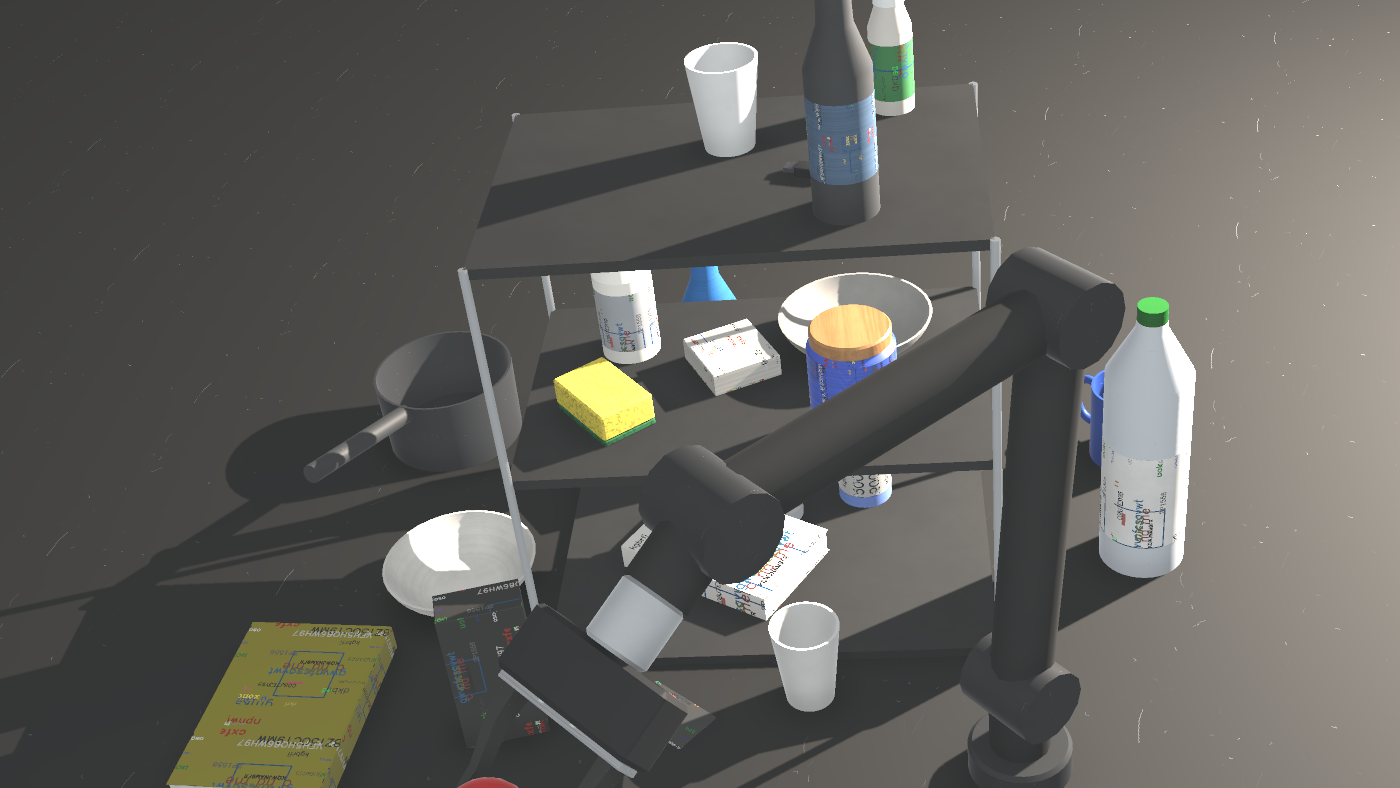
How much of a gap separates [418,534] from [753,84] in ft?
2.202

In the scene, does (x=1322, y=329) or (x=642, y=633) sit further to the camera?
(x=1322, y=329)

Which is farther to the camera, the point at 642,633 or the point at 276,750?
the point at 276,750

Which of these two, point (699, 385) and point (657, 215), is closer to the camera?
point (657, 215)

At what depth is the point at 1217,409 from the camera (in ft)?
6.711

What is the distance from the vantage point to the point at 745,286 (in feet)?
7.827

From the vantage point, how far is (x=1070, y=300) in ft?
4.313

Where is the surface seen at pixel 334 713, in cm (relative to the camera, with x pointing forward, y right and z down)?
(174.2, -36.7, 32.1)

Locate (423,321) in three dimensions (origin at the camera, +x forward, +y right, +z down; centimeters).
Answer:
(240.0, -38.3, -10.0)

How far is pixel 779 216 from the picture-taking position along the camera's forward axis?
1.547 m

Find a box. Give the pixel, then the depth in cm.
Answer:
(477, 650), 165.5 cm

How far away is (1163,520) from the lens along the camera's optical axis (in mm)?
1779

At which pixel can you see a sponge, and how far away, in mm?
(604, 401), 1695 mm

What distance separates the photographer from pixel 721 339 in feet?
5.847

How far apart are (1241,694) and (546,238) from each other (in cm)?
79.6

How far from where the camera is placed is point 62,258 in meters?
2.666

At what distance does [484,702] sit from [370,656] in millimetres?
177

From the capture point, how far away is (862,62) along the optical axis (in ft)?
4.747

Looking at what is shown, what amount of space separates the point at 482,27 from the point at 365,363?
1.120 meters
